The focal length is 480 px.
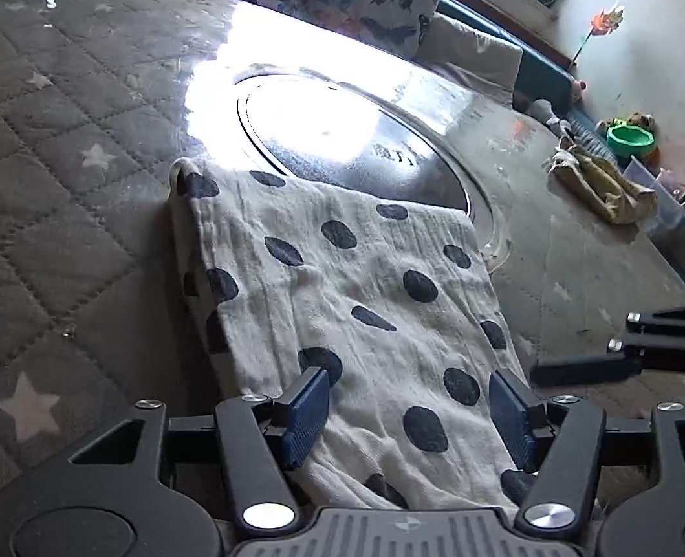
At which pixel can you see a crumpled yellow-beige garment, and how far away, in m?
[602, 185], 0.711 m

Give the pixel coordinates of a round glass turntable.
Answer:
(343, 143)

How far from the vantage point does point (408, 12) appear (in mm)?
1902

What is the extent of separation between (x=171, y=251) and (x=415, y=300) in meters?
0.128

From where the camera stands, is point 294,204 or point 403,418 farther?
point 294,204

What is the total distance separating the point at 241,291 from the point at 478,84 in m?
2.267

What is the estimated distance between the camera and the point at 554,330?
14.15 inches

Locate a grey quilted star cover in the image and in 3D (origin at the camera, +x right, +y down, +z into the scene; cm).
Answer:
[7, 169], at (-18.5, -5.7, 21.3)

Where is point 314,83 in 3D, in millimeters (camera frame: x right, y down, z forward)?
(-35, -208, 489)

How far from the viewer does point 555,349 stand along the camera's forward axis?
1.115 feet

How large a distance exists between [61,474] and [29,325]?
0.135 metres

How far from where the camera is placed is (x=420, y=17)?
6.355 ft

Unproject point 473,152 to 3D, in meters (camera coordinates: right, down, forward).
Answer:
(0.160, -0.157, 0.571)

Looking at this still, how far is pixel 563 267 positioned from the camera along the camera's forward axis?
0.458 metres

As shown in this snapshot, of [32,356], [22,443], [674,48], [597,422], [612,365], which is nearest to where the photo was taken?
[597,422]

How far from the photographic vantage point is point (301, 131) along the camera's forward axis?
0.396 metres

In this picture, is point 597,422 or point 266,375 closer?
point 597,422

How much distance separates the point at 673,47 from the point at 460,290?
284.5cm

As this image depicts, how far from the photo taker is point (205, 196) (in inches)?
8.71

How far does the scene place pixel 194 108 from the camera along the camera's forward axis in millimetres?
341
